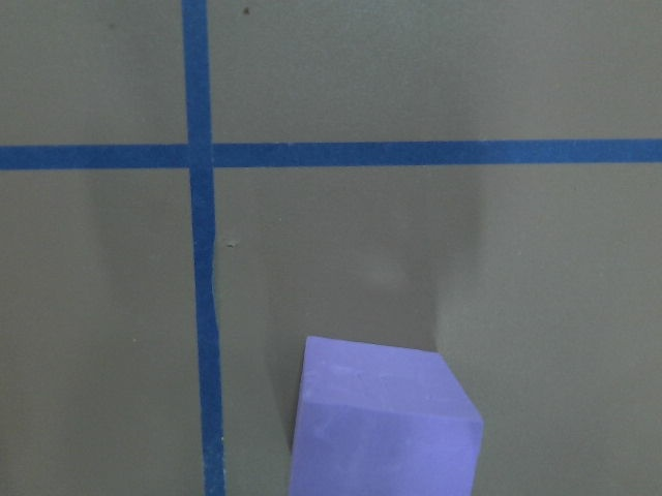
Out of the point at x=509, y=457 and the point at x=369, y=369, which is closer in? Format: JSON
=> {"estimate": "point at x=369, y=369"}
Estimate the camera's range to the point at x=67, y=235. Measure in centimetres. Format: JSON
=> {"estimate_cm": 20.2}
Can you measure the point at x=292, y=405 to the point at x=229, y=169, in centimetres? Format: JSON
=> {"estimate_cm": 10.8}
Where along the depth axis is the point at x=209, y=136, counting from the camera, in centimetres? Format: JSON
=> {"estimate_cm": 19.6}
